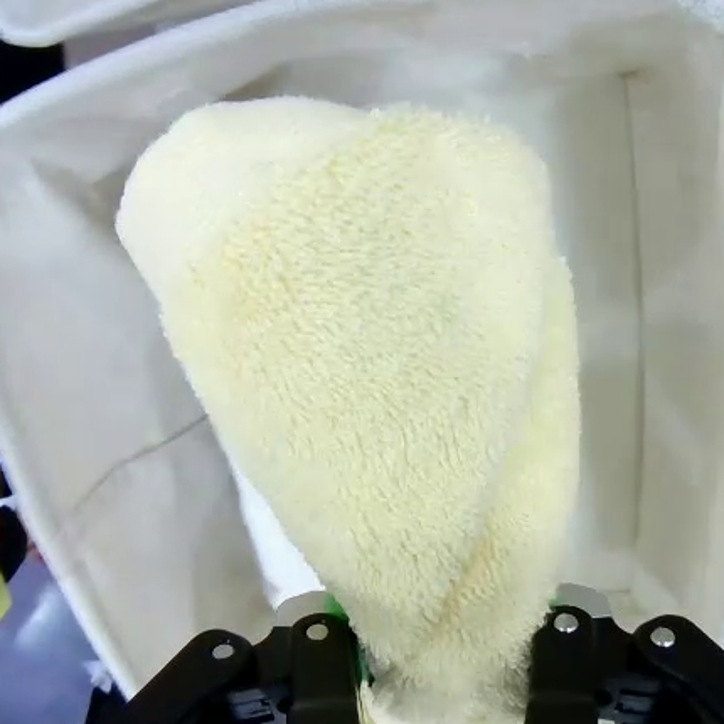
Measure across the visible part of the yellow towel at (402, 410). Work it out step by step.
True size ≈ 6.2 cm
Opposite edges: (251, 483), (576, 328)
Size in the image = √((576 − 251)² + (483 − 328)²) = 360 px
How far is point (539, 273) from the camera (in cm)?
9.7
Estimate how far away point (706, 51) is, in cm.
11.3
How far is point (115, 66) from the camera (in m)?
0.124
